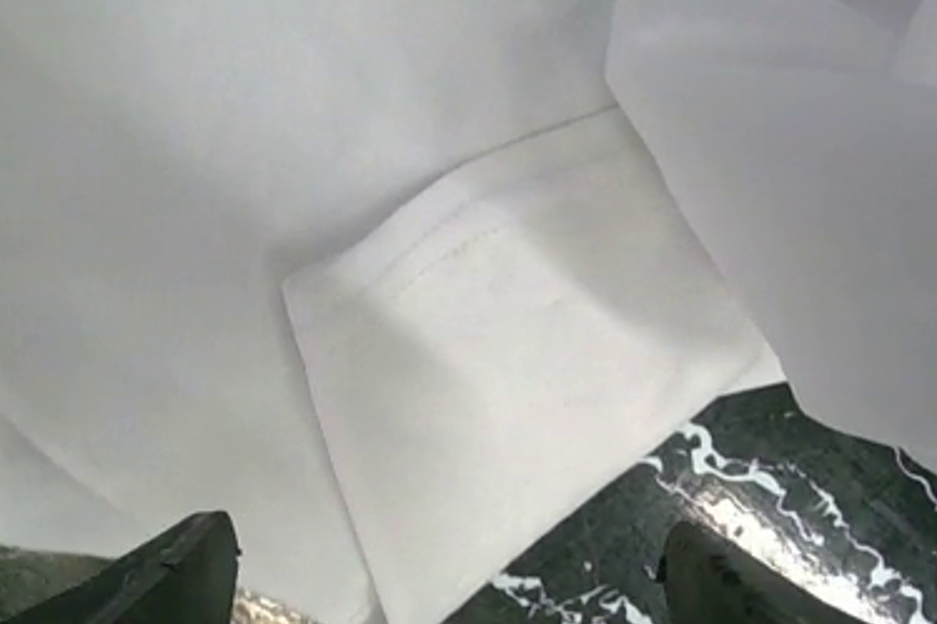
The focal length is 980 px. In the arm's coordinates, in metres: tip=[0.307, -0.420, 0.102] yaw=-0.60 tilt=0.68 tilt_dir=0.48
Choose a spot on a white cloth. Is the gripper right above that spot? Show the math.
White cloth: pixel (414, 372)
Where the gripper would land: (359, 429)
Offset right in the image ≈ 0.013 m
Offset up in the image ≈ 0.009 m
Image right, in the arm's axes = (cos(yaw), sin(yaw)) = (cos(-0.60), sin(-0.60)) = (0.825, -0.565)
Image up, in the arm's axes = (-sin(yaw), cos(yaw)) = (0.565, 0.825)
Move = offset right * image right + offset up * image up = 0.013 * (0.825, -0.565) + 0.009 * (0.565, 0.825) = (0.016, 0.000) m
New position = tip + move = (0.307, -0.420) + (0.016, 0.000) = (0.323, -0.420) m
Length of the move = sqrt(0.016^2 + 0.000^2) = 0.016 m
Lined up (within 0.02 m)? 0.016 < 0.02, so yes
